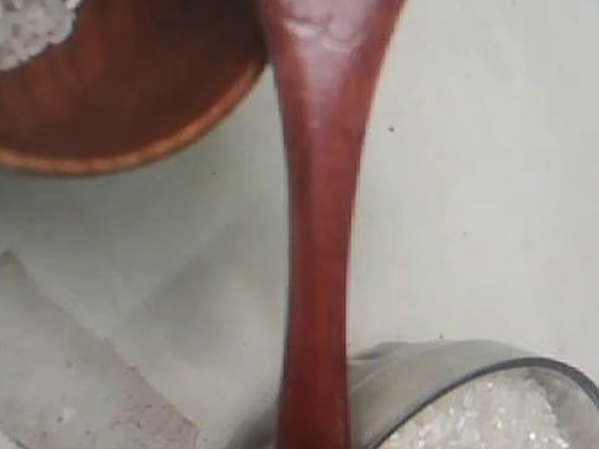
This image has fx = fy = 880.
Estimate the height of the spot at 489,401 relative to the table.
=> ~57mm
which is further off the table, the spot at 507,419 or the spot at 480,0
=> the spot at 507,419
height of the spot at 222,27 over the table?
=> ~67mm
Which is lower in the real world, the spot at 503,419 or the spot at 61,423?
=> the spot at 61,423
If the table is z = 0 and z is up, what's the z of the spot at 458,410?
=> ~60mm
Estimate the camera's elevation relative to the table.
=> ~176mm
